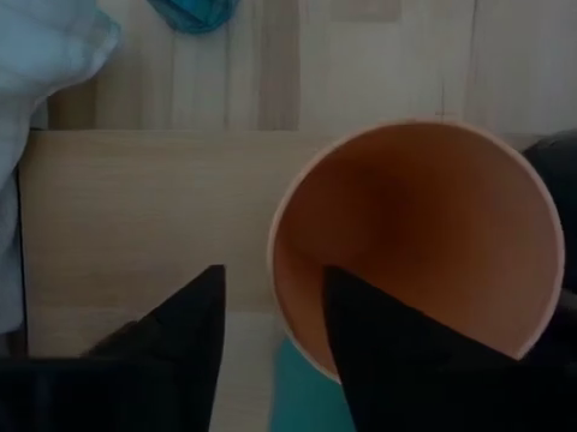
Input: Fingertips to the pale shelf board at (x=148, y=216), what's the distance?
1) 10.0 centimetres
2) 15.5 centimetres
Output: 2)
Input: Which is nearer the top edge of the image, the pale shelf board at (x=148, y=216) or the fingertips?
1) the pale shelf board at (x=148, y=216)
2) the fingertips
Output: 1)
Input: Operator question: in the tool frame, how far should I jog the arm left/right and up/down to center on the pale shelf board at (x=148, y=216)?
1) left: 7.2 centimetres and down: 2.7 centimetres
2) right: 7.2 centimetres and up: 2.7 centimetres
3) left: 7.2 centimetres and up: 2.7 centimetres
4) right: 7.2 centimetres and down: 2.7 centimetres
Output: 1)
